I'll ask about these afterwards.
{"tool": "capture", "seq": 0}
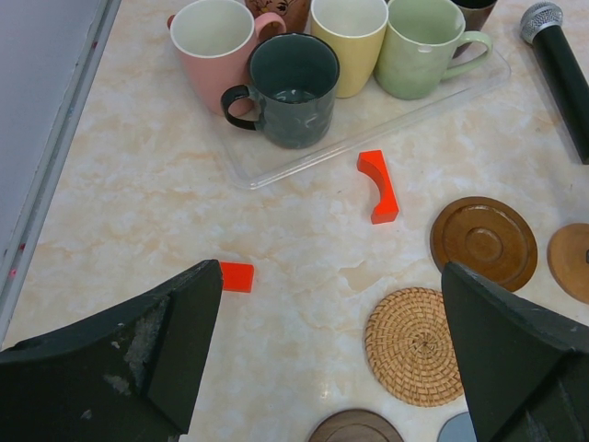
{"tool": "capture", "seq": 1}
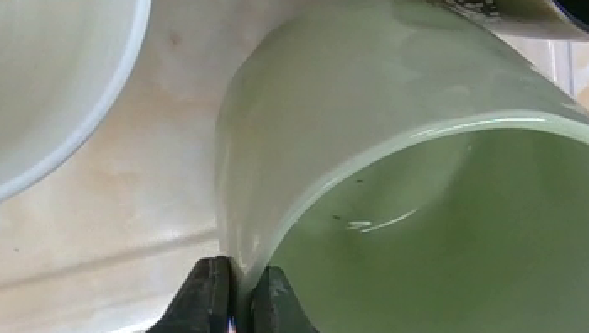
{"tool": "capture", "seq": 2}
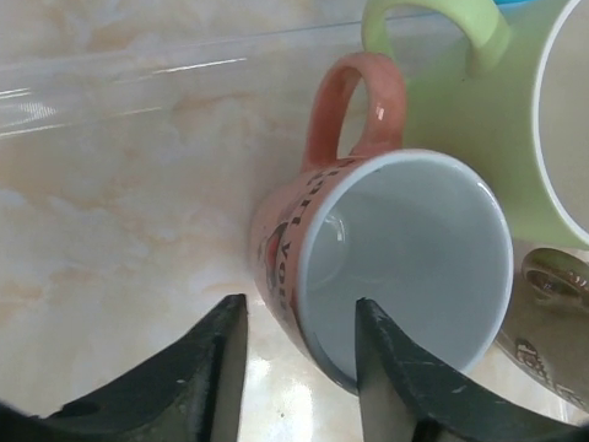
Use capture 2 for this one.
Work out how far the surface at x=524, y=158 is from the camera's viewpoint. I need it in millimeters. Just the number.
145
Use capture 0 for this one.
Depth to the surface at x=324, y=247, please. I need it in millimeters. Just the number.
408
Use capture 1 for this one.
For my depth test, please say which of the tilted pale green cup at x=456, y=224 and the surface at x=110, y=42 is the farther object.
tilted pale green cup at x=456, y=224
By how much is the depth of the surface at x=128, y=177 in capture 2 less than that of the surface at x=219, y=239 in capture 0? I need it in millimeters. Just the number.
212
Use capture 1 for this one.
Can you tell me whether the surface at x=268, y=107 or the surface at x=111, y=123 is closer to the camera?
surface at x=268, y=107
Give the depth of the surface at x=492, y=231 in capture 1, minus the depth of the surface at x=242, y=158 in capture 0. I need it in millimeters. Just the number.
-258
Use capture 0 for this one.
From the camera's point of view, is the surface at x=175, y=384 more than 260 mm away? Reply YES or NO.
NO
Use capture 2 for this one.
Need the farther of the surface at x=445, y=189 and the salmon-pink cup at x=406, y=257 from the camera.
salmon-pink cup at x=406, y=257
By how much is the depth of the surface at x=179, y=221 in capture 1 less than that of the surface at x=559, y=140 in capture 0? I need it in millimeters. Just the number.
225
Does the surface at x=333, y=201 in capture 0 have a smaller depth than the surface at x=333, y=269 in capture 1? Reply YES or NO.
NO
